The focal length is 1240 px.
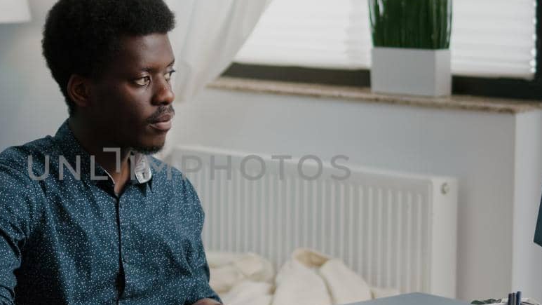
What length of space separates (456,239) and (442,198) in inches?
6.2

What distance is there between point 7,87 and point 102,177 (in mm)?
2872

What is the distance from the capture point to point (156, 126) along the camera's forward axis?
2.17 meters

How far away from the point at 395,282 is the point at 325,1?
1089mm

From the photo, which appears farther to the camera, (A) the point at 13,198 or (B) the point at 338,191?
(B) the point at 338,191

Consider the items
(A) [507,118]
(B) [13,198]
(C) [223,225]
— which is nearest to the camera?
(B) [13,198]

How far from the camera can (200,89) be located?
427cm

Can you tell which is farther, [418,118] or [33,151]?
[418,118]

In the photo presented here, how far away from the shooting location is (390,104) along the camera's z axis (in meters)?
3.91

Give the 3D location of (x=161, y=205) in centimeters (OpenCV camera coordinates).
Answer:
(-20, 10, 231)

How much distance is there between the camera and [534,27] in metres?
3.73

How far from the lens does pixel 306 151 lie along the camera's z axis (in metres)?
4.18

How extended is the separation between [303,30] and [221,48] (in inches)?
15.2

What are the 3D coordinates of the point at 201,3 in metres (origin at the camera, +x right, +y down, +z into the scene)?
(-0.23, -0.50, 4.18)

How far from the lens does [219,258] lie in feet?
13.7

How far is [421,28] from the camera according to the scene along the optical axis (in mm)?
3851

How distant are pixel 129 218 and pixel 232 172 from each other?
207 centimetres

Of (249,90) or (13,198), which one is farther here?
(249,90)

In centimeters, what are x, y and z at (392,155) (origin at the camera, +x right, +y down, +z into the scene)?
(38, 1, 393)

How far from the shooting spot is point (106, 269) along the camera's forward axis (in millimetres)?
2188

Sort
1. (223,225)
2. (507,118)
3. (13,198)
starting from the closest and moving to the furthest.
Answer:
1. (13,198)
2. (507,118)
3. (223,225)

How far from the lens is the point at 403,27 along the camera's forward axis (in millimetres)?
3894

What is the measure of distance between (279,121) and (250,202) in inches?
11.6
